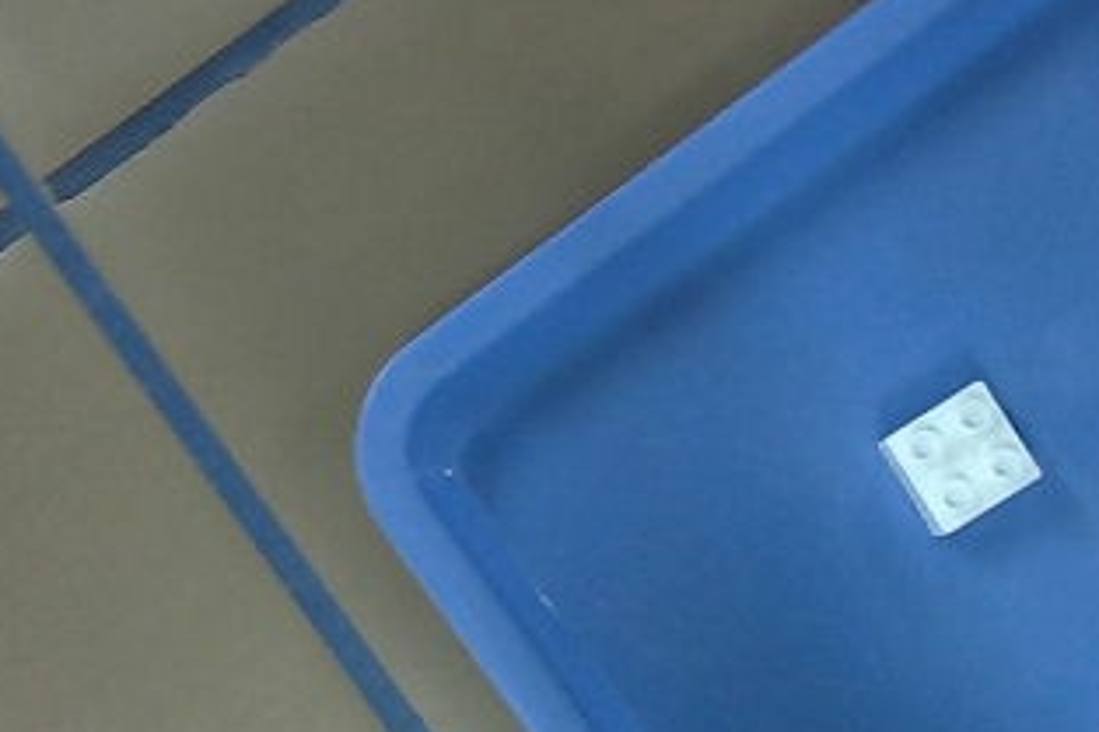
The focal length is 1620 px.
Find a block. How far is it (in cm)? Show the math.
Pixel: (960, 460)
Endpoints: (909, 490), (1013, 425)
Apparent size = √((1013 − 909)² + (490 − 425)²) = 123 px
Real size ≈ 3.6 cm
Distance = focal length × real size / apparent size = 1620 × 3.6 / 123 = 47.4 cm
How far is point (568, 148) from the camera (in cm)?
49.7
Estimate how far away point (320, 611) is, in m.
0.496
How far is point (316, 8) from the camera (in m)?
0.498
